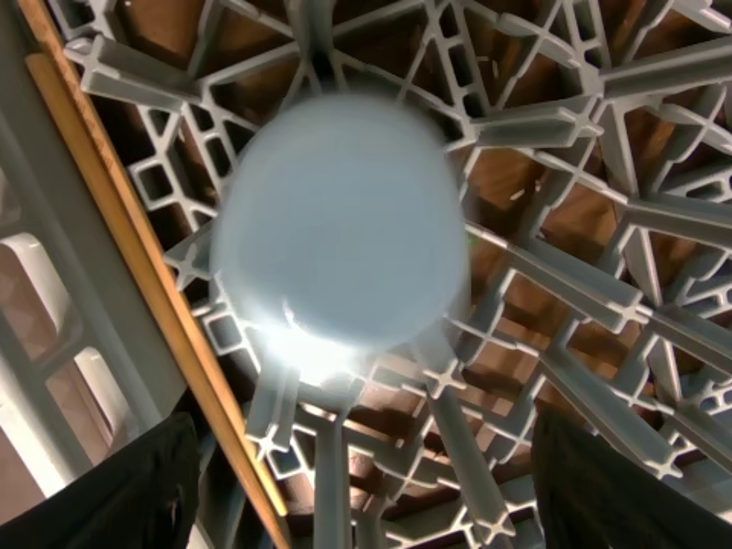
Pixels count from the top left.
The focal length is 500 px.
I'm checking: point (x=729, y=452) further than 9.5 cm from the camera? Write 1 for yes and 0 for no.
1

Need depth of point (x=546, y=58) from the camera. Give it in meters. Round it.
0.20

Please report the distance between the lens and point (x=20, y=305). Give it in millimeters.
214

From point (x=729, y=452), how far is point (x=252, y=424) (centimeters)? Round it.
20

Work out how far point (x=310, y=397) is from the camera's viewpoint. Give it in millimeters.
235

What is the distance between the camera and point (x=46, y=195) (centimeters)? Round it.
16

